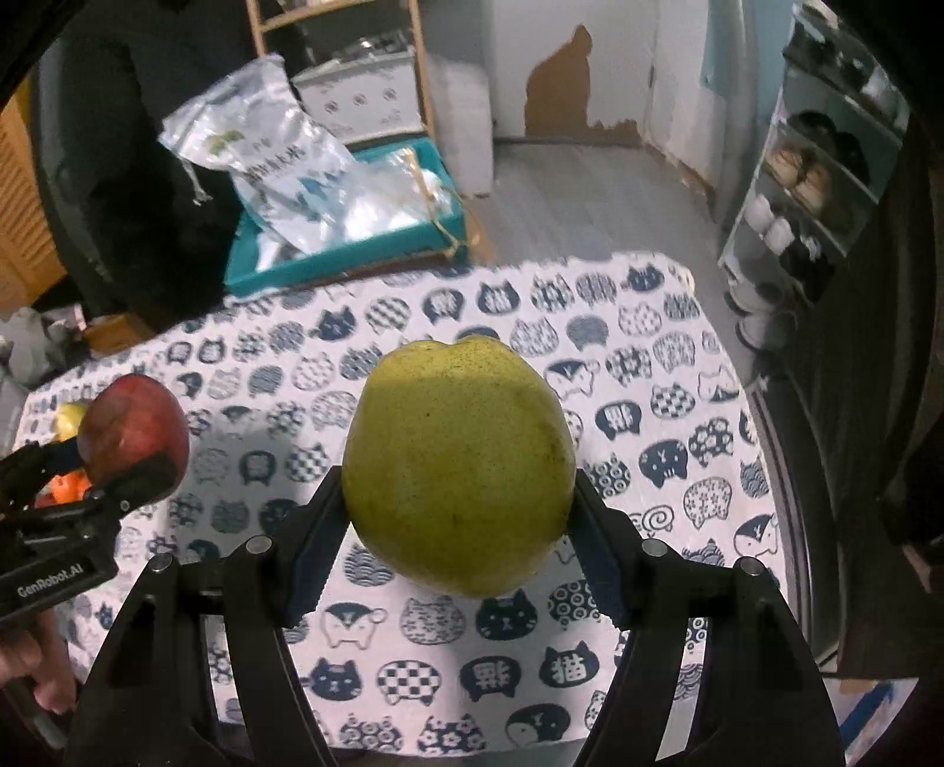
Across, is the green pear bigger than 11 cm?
No.
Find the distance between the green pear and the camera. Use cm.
7.8
